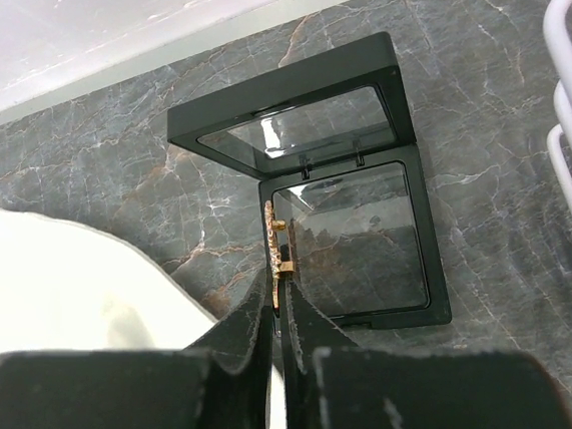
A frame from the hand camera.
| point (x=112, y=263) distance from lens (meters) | 0.197 |
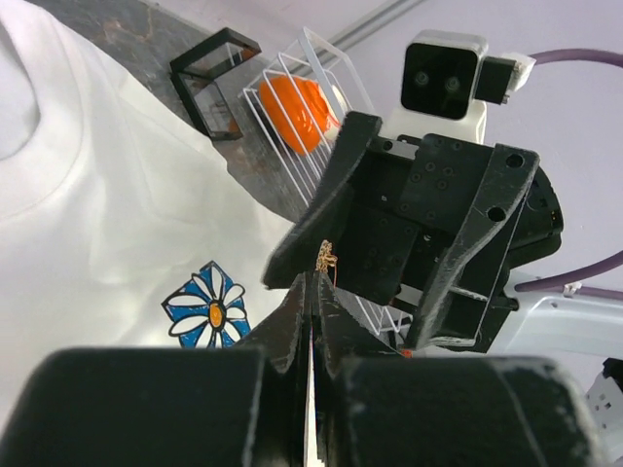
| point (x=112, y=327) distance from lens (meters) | 0.206 |
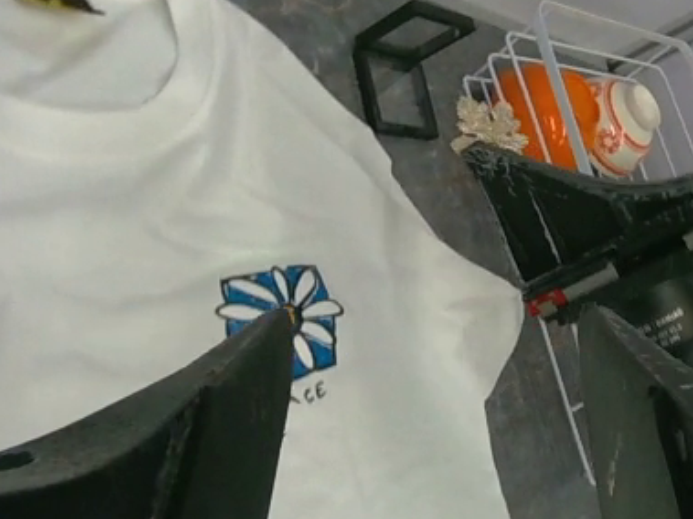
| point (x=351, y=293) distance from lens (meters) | 0.487 |
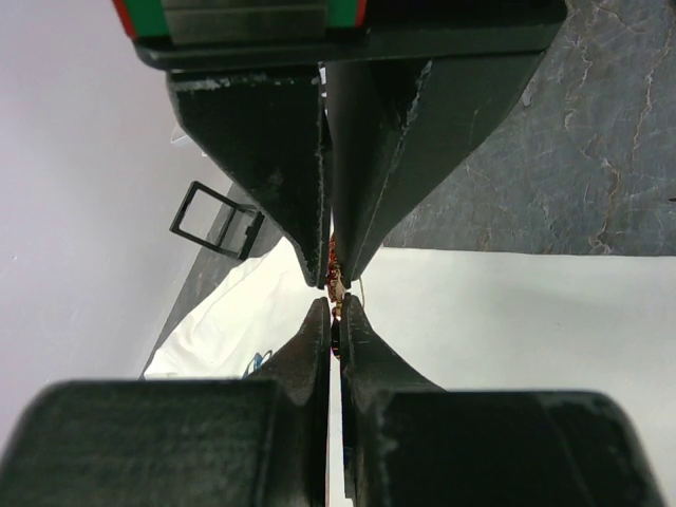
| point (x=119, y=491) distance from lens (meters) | 0.029 |
